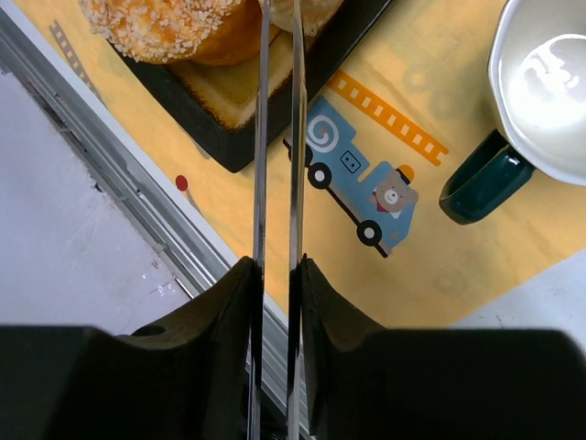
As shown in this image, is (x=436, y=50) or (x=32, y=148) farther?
(x=32, y=148)

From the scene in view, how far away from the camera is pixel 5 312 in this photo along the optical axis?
0.505 meters

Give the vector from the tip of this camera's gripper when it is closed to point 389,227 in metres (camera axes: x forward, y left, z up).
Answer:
(0.108, -0.075, 0.015)

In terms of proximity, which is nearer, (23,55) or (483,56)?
(483,56)

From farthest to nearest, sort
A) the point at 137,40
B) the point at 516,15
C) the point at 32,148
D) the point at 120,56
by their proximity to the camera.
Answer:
the point at 32,148, the point at 120,56, the point at 137,40, the point at 516,15

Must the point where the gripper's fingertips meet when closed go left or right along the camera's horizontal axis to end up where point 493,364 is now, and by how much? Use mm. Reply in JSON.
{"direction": "right", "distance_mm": 24}

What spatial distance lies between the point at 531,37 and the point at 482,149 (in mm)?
68

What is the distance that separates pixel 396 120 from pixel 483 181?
10.9 centimetres

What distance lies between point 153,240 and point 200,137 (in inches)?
5.16

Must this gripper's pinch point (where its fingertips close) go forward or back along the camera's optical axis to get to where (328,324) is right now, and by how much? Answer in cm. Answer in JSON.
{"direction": "back", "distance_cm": 7.0}

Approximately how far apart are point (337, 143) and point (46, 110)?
0.308 meters

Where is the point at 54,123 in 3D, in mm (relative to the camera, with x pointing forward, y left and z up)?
(361, 243, 104)

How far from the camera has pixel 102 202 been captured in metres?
0.361

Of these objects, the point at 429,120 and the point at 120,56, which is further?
the point at 120,56

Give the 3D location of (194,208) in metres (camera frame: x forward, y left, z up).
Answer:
(0.322, 0.089, 0.015)

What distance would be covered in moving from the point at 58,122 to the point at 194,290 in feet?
0.720

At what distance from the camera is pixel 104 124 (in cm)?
33.5

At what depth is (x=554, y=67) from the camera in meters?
0.192

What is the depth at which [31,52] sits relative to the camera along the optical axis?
1.136 ft

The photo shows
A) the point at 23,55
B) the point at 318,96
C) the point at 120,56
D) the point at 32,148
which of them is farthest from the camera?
the point at 32,148

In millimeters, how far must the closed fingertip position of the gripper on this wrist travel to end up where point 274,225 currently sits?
145

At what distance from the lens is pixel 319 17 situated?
21.3 centimetres

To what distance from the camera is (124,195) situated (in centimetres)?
35.1

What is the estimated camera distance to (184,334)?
73 millimetres

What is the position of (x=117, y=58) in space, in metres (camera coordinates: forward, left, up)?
(0.307, 0.152, 0.145)

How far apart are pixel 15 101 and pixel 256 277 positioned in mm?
391

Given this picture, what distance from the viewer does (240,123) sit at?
264mm
